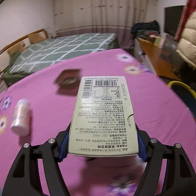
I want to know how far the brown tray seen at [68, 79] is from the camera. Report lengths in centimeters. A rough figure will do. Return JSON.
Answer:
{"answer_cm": 24}
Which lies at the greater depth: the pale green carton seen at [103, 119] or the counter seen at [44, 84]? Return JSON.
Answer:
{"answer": "counter"}
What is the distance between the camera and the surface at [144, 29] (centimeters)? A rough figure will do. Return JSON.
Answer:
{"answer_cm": 151}
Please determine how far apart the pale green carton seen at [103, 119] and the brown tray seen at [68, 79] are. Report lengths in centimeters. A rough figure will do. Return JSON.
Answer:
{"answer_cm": 18}
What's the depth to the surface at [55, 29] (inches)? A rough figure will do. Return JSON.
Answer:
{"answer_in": 95}
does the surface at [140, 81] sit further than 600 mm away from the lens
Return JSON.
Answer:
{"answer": false}
